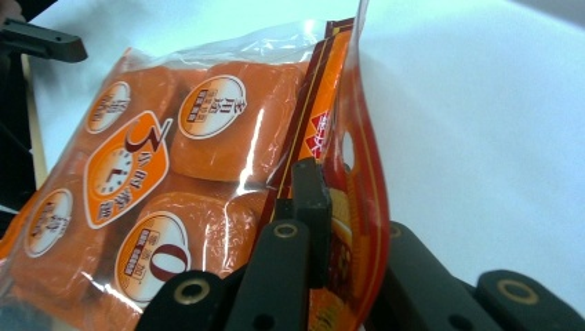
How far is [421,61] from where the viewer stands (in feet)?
0.472

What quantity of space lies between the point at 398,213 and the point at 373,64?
0.258 ft

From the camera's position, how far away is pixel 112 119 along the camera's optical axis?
16.2cm

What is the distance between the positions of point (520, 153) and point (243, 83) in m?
0.119

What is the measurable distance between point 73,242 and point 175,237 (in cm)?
5.5

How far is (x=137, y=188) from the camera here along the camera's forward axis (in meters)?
0.134

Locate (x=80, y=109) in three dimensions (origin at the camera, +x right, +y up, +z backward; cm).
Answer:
(-16.1, 4.2, -22.7)

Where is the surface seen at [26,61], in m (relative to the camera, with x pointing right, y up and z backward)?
(-0.253, 0.099, -0.285)

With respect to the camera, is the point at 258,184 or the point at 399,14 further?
the point at 399,14

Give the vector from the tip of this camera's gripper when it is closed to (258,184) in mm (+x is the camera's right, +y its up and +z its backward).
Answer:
(-22, -1, -8)

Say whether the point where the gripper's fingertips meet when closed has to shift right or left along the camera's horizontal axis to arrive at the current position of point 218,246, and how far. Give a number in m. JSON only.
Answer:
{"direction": "left", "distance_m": 0.036}

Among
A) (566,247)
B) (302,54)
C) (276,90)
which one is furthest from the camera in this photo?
(302,54)

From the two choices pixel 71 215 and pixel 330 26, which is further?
pixel 330 26

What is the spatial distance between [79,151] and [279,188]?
11.8 centimetres

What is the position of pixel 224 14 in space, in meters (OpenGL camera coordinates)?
(-0.048, 0.108, -0.214)

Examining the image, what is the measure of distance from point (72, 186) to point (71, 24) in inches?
9.33

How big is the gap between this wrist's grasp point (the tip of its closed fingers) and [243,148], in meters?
0.036

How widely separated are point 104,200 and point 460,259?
150mm

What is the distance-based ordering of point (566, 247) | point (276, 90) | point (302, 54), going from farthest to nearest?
point (302, 54)
point (276, 90)
point (566, 247)

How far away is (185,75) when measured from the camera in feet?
0.526

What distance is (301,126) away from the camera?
12.9 cm

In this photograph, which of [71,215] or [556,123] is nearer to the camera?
[556,123]

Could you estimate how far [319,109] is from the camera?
0.430ft

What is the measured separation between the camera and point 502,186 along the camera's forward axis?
10.9 centimetres

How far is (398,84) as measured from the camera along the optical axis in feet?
0.469

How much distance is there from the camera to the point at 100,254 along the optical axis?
12.6 cm

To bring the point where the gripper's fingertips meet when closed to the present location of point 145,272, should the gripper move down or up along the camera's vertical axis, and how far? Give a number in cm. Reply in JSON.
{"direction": "down", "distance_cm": 3.5}
